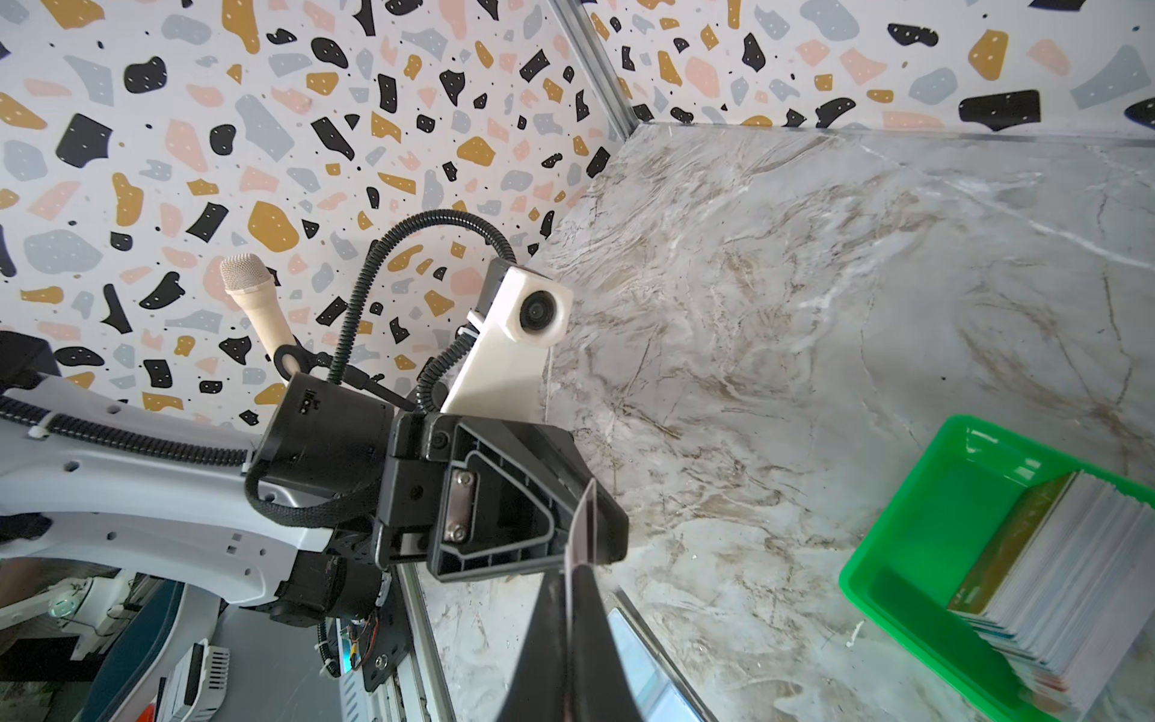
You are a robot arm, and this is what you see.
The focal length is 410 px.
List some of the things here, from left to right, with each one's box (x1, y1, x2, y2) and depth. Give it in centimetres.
- beige microphone: [220, 253, 300, 375], 47.1 cm
- green plastic tray: [839, 416, 1155, 722], 25.9 cm

